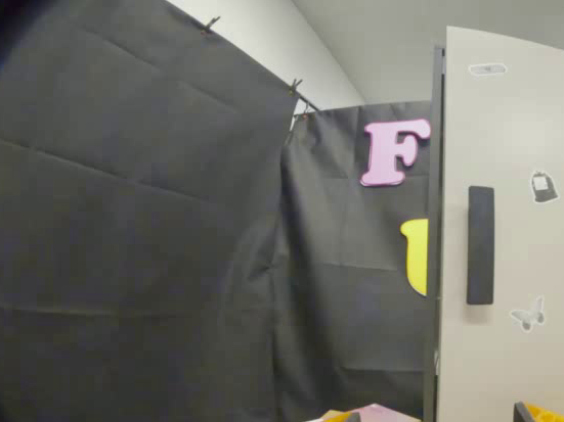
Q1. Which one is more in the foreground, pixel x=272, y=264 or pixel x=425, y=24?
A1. pixel x=272, y=264

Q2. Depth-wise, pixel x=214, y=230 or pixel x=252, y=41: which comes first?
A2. pixel x=214, y=230

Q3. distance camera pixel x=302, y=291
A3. 4.0 ft

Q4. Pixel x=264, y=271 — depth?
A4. 4.1 ft

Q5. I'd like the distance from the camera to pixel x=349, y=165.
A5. 4.5 ft

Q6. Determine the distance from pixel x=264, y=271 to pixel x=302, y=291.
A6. 0.6 ft

